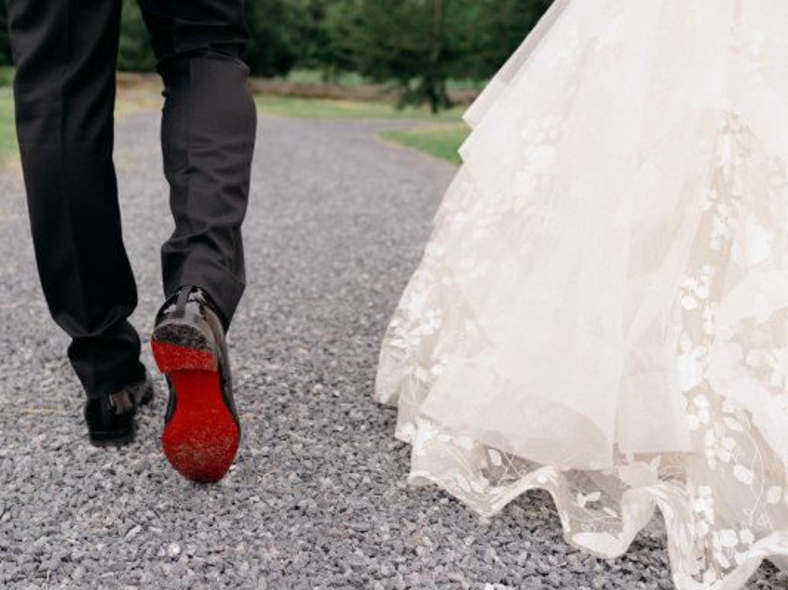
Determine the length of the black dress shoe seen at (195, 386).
roughly 27 cm
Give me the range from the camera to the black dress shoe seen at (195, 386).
roughly 176 cm
